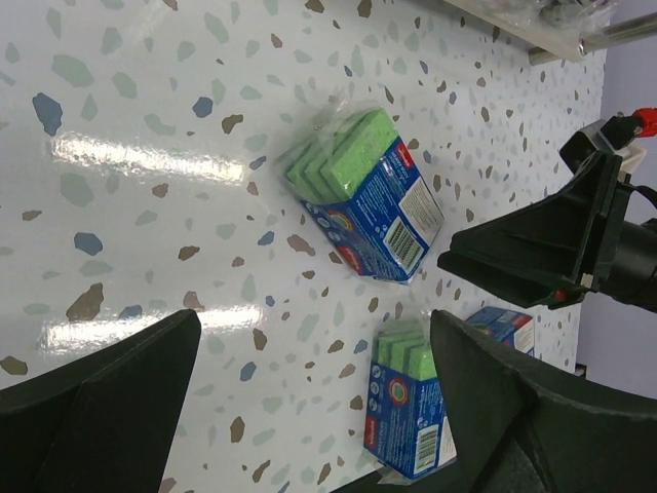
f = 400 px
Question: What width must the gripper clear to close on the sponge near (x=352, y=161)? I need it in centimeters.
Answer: 2.8

